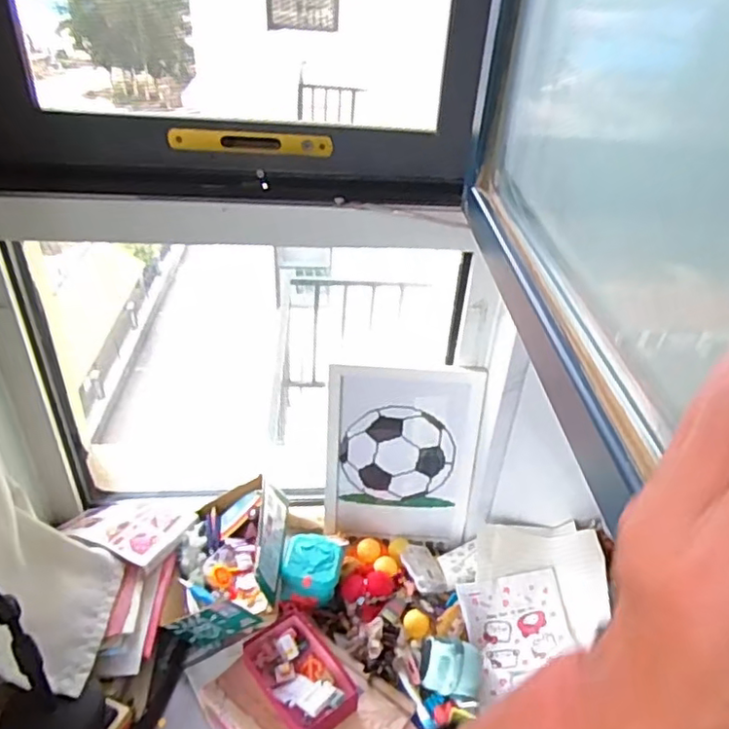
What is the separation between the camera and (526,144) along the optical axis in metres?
0.642

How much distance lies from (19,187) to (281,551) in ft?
1.883

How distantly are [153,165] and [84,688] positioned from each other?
2.079 feet

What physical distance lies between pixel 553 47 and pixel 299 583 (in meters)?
0.719

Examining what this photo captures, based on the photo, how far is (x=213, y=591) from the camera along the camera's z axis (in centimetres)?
86.9

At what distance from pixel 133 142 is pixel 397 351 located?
1.722m

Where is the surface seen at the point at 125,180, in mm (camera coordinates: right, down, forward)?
(-288, -221, 767)

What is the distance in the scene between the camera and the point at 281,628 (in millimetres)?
842

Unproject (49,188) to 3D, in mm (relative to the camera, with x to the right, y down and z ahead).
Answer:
(-370, -206, 751)

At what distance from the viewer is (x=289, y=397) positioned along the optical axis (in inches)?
98.85

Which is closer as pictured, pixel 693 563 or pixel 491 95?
pixel 693 563

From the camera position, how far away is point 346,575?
92.4 centimetres

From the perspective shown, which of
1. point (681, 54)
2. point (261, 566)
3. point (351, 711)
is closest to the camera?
point (681, 54)

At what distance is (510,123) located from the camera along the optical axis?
2.087 ft

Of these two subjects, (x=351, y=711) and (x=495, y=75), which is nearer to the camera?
(x=495, y=75)

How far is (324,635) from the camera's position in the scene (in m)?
0.856

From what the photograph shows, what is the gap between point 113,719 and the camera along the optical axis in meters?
0.741

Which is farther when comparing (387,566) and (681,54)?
(387,566)

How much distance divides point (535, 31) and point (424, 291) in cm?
180.3

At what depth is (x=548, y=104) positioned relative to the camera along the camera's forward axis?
623 mm

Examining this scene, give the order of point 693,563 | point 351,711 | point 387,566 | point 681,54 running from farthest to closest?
point 387,566, point 351,711, point 681,54, point 693,563

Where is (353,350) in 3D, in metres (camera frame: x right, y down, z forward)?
(-0.040, -0.051, 2.395)

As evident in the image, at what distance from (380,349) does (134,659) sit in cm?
170.4
